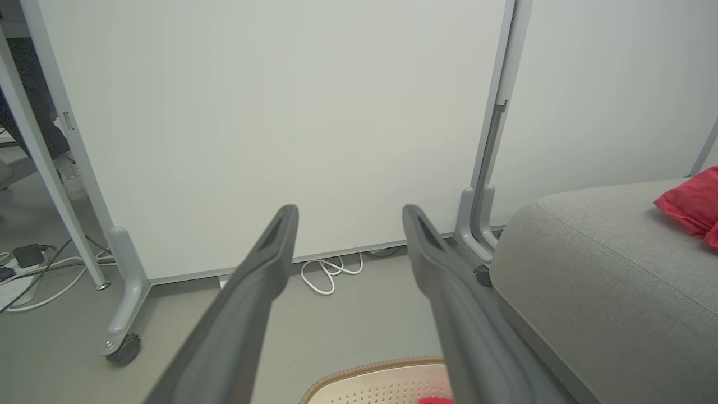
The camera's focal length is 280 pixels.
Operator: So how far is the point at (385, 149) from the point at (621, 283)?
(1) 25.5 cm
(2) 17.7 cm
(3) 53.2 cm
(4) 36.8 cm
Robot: (3)
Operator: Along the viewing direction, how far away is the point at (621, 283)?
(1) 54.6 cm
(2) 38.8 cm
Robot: (2)
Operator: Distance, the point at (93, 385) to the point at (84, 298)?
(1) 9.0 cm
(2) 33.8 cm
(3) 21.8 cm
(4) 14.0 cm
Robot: (2)
